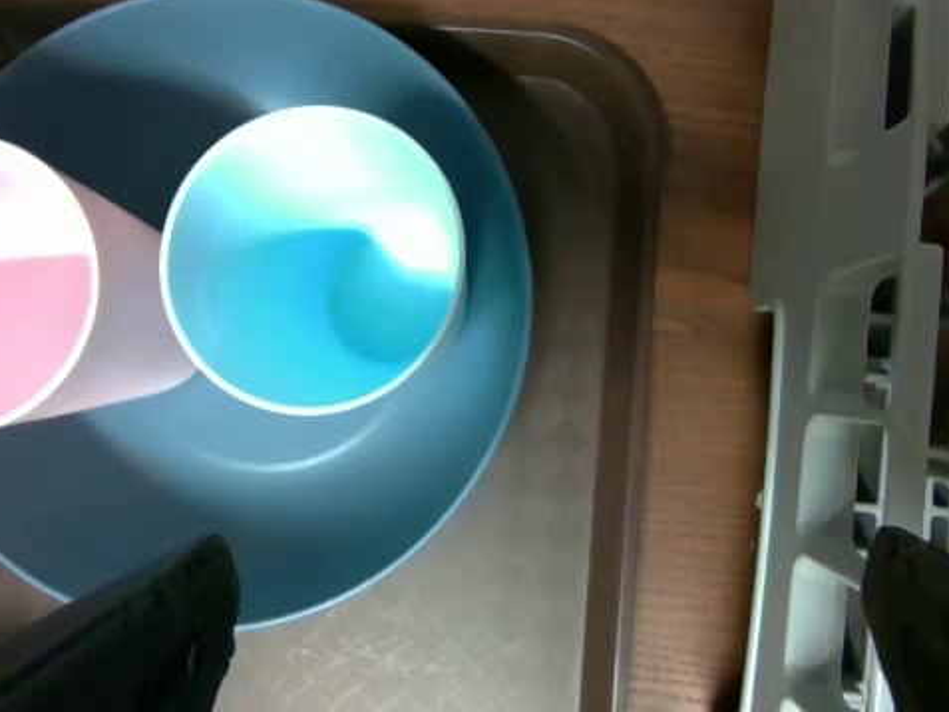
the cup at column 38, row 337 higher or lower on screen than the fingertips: higher
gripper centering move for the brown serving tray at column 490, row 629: left 17 mm, then down 120 mm
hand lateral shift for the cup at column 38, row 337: left 145 mm
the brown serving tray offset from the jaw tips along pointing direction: 101 mm
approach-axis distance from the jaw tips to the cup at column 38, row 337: 98 mm
